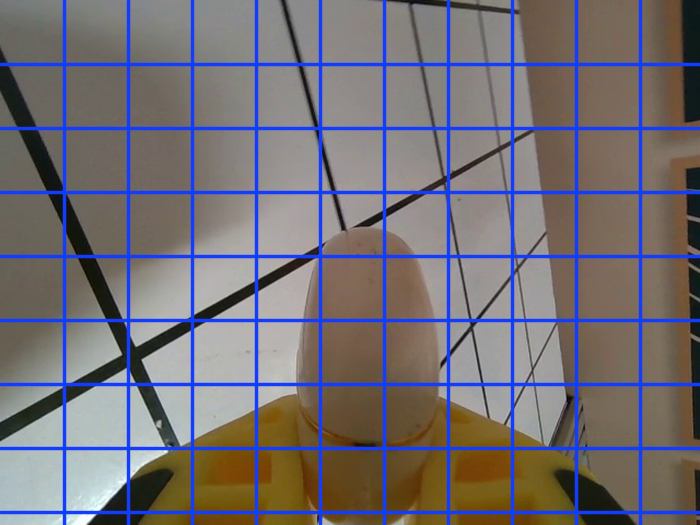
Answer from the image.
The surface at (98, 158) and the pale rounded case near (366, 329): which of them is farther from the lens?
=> surface at (98, 158)
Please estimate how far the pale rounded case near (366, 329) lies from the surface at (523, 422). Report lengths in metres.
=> 0.366
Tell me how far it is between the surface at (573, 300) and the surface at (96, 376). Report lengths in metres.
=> 0.509
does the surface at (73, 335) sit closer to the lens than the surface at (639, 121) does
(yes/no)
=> yes
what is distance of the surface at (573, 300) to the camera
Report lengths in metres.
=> 0.500
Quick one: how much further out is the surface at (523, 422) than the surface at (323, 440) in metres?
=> 0.311
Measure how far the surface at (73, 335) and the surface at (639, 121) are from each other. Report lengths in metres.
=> 0.476
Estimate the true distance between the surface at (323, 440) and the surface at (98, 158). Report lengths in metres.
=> 0.097
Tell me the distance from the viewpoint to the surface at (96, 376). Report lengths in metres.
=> 0.112
